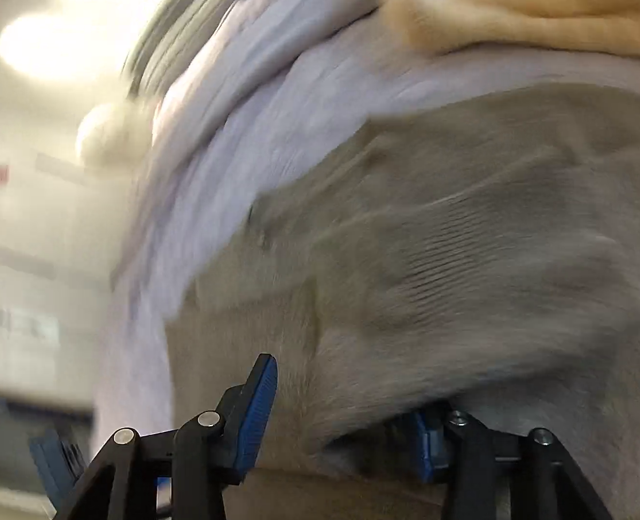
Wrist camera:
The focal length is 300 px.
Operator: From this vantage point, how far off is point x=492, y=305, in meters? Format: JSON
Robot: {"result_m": 0.09}
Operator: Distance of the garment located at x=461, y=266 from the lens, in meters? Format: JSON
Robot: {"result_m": 0.10}
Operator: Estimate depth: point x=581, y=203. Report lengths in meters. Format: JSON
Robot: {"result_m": 0.08}
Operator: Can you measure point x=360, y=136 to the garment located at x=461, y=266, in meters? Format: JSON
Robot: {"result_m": 0.12}
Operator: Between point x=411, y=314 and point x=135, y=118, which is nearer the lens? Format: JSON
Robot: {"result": "point x=411, y=314"}
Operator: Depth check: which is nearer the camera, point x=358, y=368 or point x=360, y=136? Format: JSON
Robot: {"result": "point x=358, y=368"}
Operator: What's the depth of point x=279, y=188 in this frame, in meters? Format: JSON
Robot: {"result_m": 0.24}
